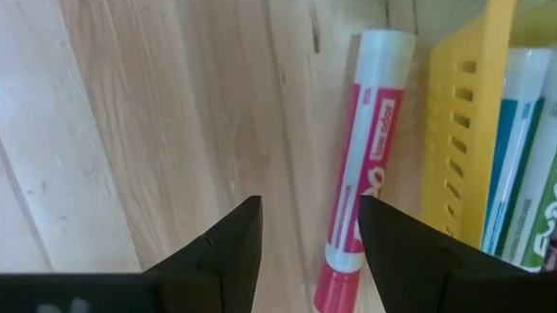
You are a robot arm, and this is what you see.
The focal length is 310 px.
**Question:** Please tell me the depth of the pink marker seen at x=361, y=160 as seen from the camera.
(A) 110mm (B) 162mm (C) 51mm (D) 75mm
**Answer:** (A) 110mm

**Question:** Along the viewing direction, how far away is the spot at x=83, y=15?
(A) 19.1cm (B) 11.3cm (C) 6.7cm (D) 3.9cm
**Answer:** (B) 11.3cm

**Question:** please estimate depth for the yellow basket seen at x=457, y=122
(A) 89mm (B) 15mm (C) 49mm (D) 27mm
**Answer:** (A) 89mm

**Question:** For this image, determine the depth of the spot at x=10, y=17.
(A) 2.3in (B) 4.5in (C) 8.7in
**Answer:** (B) 4.5in

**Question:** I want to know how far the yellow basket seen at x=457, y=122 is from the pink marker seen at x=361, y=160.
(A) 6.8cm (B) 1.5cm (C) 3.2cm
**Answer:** (C) 3.2cm

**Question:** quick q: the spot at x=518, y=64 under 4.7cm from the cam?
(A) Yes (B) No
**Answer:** (B) No

